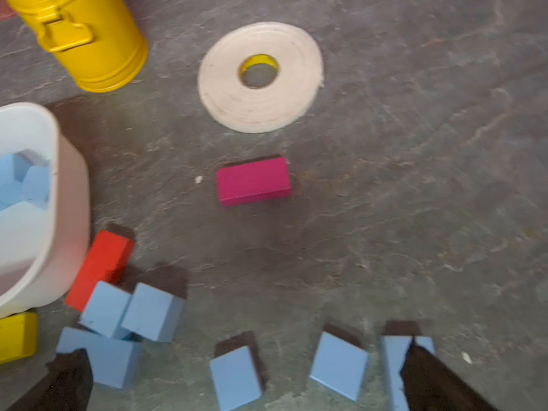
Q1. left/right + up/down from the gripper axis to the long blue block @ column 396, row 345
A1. Shift 98 millimetres right and 88 millimetres down.

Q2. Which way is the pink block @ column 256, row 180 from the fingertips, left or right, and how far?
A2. 9 millimetres right.

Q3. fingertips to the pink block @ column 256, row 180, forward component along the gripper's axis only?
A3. 179 millimetres along the approach axis.

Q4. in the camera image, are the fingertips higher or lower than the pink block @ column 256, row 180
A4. In the camera image, the fingertips appear lower than the pink block @ column 256, row 180.

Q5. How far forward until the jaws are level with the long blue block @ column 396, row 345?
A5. 81 millimetres along the approach axis.

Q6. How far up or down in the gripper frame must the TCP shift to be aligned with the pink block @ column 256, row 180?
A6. You'd move 26 millimetres down.

